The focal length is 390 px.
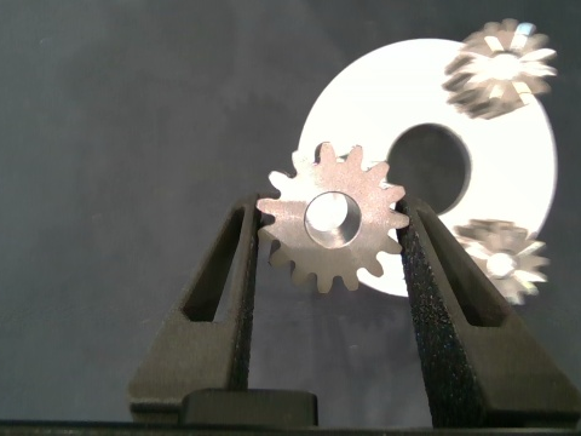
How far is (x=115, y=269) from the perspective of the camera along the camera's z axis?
0.713 ft

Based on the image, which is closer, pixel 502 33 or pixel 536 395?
pixel 536 395

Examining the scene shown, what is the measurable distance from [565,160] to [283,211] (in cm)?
19.7

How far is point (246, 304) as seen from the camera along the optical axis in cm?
8.4

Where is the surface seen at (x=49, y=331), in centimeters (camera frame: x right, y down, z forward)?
(-13.5, 6.3, 21.9)

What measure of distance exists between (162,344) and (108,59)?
0.190 m

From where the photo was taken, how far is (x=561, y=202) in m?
0.222

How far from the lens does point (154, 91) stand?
0.692ft

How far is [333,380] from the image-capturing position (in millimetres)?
227

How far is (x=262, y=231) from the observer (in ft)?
0.354

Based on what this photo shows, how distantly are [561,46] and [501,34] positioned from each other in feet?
0.204

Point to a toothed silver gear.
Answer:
(333, 230)

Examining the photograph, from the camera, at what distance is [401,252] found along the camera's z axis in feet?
0.376

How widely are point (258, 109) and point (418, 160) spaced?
0.092 m

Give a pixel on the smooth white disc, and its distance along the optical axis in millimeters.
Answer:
[512,158], 212 millimeters

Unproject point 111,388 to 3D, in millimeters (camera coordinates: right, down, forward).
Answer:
(-101, 97, 222)

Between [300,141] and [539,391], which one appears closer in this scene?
[539,391]

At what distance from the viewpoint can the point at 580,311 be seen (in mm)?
227

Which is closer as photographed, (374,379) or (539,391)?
(539,391)
